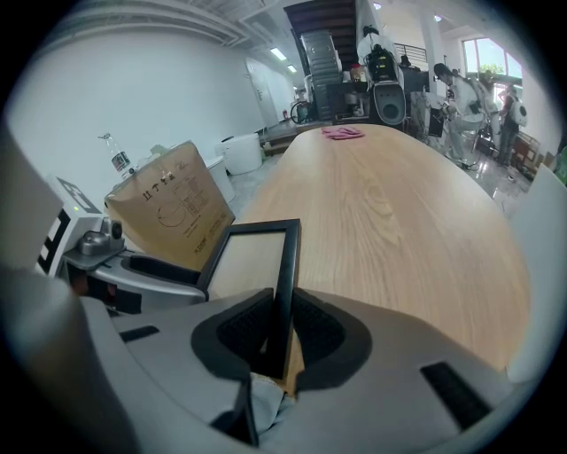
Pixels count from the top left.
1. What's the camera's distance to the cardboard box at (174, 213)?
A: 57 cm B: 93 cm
A: 57 cm
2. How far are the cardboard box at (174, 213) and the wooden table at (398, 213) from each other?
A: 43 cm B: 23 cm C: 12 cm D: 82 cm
D: 82 cm
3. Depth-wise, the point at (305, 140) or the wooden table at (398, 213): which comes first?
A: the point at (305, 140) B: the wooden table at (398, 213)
B: the wooden table at (398, 213)
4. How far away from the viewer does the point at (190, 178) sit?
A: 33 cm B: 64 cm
B: 64 cm
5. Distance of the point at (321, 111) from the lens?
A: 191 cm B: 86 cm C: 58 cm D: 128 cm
A: 191 cm
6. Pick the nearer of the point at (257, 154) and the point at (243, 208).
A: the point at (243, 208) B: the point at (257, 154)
A: the point at (243, 208)
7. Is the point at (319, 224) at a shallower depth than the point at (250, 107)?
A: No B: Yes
B: Yes
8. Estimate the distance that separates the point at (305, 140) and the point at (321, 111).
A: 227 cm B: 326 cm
A: 227 cm
